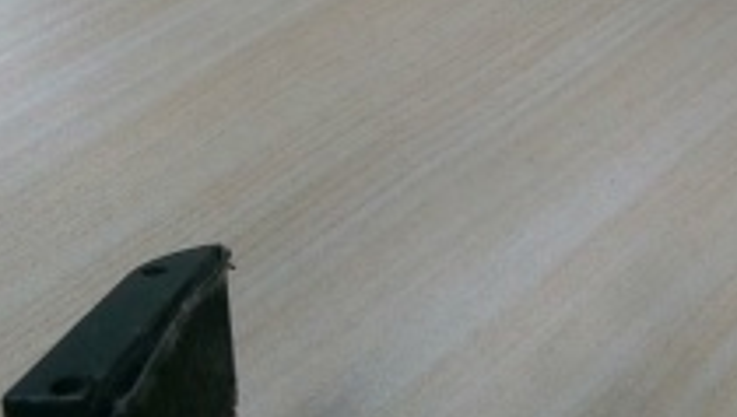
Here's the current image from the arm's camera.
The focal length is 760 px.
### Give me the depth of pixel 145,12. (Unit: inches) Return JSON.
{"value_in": 6.9}

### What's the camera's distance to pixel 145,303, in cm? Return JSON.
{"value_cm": 8.2}

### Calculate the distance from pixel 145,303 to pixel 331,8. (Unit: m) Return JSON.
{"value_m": 0.107}

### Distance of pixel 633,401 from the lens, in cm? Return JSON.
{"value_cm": 11.8}

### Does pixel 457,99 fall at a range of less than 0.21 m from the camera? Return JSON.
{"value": true}

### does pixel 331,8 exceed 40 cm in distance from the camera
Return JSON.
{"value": false}

